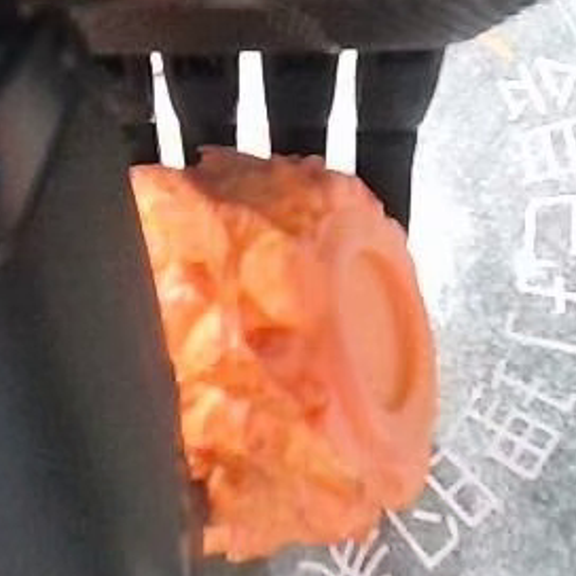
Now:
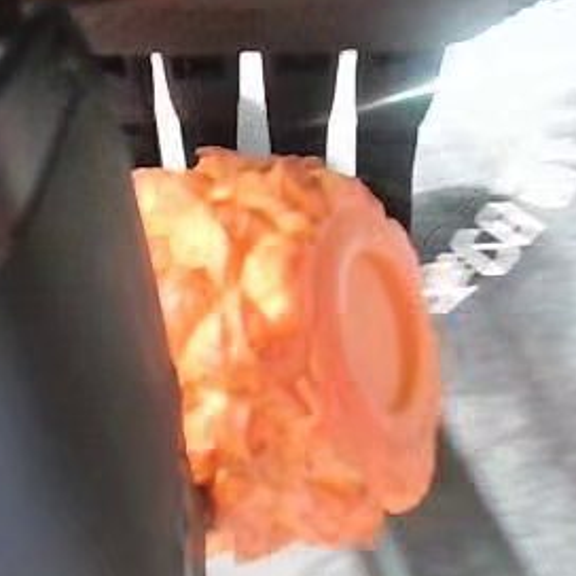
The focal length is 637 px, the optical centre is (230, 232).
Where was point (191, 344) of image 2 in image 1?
moved
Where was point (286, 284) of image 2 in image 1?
moved
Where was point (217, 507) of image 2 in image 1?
moved
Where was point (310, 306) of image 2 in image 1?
moved
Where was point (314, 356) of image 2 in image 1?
moved
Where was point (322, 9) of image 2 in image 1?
on the gripper
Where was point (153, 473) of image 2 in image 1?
on the gripper
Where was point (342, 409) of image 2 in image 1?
moved
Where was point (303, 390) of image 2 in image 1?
moved
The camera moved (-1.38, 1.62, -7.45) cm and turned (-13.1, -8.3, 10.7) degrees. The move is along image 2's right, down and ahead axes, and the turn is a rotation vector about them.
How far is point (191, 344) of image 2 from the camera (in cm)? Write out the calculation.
Match in image 1: it moved, so can't triangulate
Estimated depth ≈ 9.8 cm
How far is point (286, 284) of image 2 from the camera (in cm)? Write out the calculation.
Match in image 1: it moved, so can't triangulate
Estimated depth ≈ 9.7 cm
